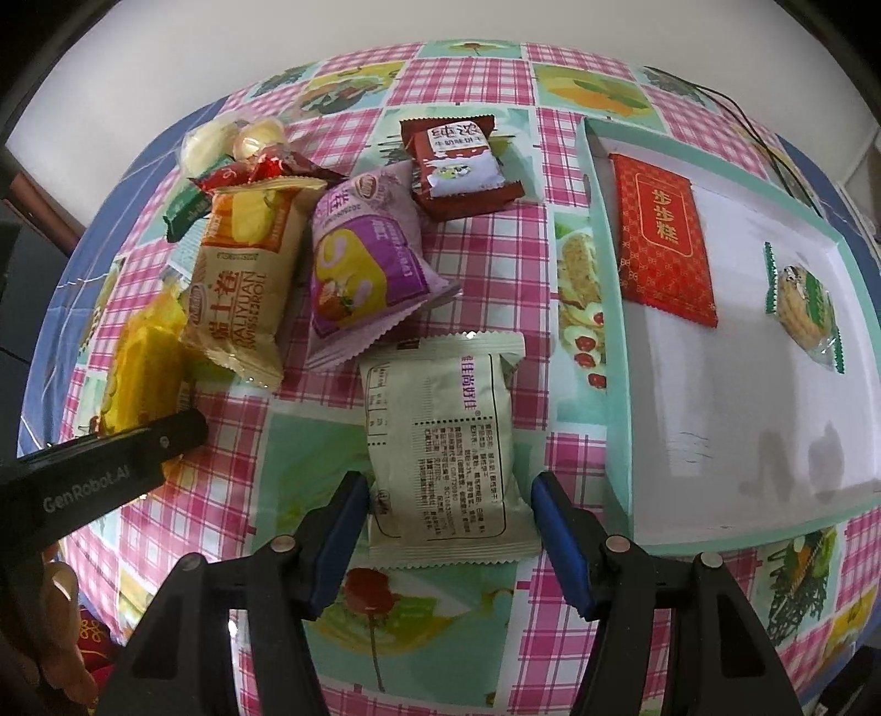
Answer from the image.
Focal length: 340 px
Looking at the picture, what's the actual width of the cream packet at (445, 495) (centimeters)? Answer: 4.9 cm.
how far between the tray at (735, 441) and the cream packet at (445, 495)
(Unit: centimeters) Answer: 13.9 cm.
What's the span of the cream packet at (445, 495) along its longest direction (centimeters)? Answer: 8.4 cm.
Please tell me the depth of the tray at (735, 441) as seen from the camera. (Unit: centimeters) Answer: 11.7 cm.
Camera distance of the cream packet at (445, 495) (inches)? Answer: 4.3 in.
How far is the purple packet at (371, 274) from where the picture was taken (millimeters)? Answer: 116 mm.
